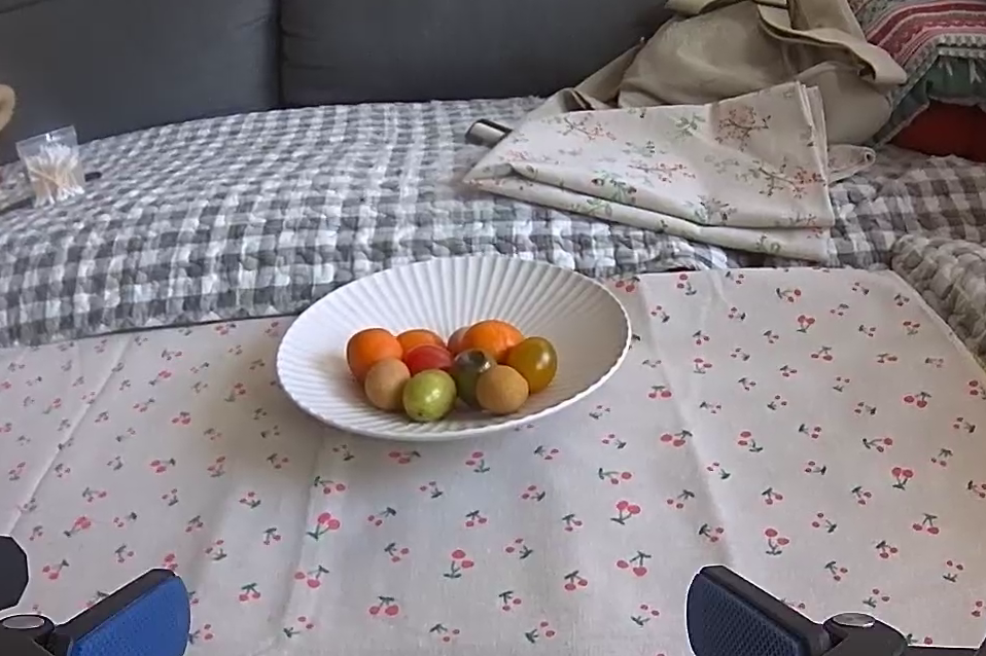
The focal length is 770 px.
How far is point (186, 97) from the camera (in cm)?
104.3
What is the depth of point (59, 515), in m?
0.43
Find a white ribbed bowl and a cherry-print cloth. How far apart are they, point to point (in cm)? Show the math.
White ribbed bowl: pixel (555, 303), depth ≈ 51.6 cm
Cherry-print cloth: pixel (452, 610), depth ≈ 34.1 cm
Gap in the image plane ≈ 17.5 cm
Depth gap = 51.6 − 34.1 = 17.5 cm
Distance = √(gap in the image plane² + depth gap²) = √(17.5² + 17.5²) = 24.7 cm
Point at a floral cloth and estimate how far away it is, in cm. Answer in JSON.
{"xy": [738, 173], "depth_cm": 62.7}
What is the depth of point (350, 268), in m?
0.60
